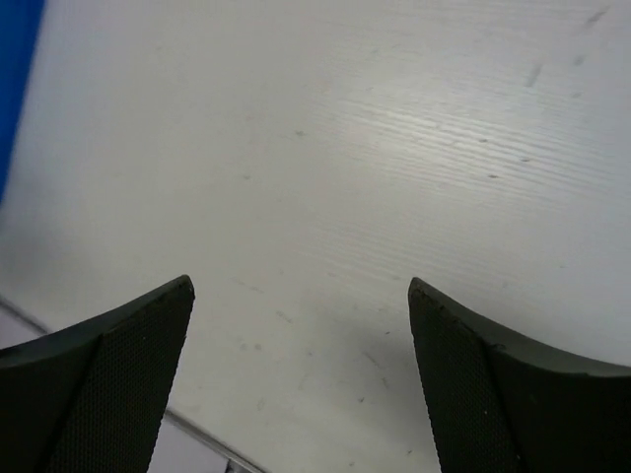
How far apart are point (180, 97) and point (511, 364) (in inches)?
14.64

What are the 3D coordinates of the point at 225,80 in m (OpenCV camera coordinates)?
(-0.081, -0.145, 0.343)

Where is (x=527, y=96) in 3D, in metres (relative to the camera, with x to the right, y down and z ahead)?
(0.140, -0.096, 0.251)

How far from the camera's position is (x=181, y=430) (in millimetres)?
382

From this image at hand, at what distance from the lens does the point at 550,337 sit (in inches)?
9.97

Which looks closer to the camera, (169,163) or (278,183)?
(278,183)

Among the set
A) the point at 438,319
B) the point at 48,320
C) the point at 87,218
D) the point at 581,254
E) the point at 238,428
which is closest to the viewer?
the point at 438,319

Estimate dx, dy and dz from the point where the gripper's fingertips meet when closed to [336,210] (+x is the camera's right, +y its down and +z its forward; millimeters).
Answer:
(23, -42, 158)

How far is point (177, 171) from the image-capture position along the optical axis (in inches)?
14.55

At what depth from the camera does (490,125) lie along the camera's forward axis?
0.261m

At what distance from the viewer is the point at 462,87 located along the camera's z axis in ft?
0.875

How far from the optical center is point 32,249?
466mm

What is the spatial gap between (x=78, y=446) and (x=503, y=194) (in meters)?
0.263

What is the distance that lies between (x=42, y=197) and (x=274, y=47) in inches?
13.22

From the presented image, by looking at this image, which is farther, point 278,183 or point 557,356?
point 278,183

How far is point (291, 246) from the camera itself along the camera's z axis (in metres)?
0.325

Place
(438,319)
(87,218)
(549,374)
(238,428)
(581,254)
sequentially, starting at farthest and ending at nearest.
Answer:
(87,218), (238,428), (581,254), (438,319), (549,374)

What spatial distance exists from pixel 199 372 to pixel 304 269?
15.4cm

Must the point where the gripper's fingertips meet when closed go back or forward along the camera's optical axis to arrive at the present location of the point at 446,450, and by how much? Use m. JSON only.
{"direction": "back", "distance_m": 0.042}

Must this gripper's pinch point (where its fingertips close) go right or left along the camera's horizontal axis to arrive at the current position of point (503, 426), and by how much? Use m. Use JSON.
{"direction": "right", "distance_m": 0.043}

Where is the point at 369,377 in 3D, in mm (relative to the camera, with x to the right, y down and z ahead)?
(42, 107, 304)

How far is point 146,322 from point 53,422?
0.128ft

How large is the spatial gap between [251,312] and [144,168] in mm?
184

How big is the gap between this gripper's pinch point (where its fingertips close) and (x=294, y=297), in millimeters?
180

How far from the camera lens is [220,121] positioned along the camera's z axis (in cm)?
34.7

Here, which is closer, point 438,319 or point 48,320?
point 438,319

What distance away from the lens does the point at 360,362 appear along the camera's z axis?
306 mm
